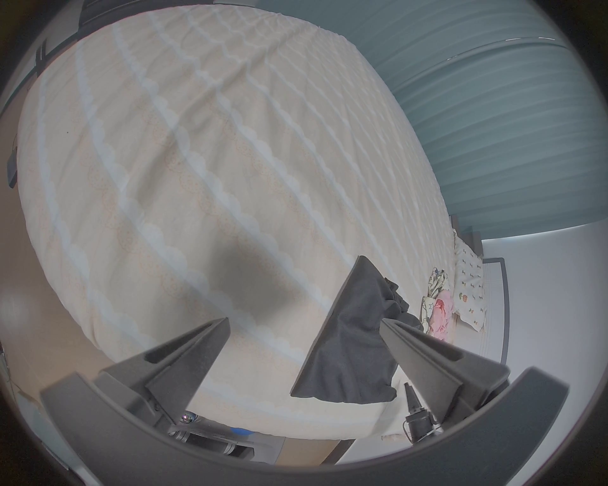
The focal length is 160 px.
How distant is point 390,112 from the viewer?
0.545 m

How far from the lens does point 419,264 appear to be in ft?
1.468

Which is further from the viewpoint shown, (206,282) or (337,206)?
(337,206)

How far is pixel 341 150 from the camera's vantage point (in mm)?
271

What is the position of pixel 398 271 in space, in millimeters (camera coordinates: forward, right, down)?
(348, 222, 66)

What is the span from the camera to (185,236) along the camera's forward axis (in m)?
0.127

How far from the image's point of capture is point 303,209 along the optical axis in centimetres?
20.6

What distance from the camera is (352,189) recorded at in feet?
0.901

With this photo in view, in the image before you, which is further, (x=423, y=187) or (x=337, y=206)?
(x=423, y=187)

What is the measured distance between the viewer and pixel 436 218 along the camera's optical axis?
0.701 metres

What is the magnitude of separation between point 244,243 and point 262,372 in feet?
0.466

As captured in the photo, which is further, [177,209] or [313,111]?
[313,111]

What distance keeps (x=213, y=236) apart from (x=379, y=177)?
1.174ft

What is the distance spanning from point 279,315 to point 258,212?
0.114m

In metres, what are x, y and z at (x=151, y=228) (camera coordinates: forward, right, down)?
(0.109, -0.130, -0.013)

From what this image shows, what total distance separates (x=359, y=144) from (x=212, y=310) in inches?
15.47

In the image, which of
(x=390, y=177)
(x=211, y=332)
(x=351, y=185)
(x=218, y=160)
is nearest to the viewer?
(x=211, y=332)

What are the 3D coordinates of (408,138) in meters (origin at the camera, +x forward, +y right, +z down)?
(0.624, 0.505, -0.502)

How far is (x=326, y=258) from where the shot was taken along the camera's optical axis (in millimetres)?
221

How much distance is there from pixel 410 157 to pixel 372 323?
682 mm

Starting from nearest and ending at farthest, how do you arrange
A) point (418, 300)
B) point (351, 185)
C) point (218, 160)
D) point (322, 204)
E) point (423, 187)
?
point (218, 160), point (322, 204), point (351, 185), point (418, 300), point (423, 187)

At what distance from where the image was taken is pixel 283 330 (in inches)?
6.73

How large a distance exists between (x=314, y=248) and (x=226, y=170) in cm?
13.8
